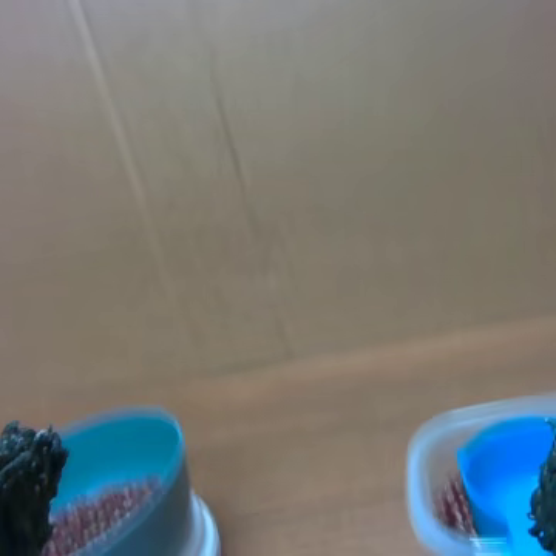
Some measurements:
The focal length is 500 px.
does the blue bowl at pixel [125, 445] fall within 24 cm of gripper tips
no
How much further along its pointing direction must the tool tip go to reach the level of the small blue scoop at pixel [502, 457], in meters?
0.163 m
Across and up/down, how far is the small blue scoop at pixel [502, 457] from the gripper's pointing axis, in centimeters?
12.1 cm right, then 16.0 cm down
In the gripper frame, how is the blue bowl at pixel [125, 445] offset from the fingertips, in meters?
0.147 m left, then 0.223 m down, then 0.239 m forward
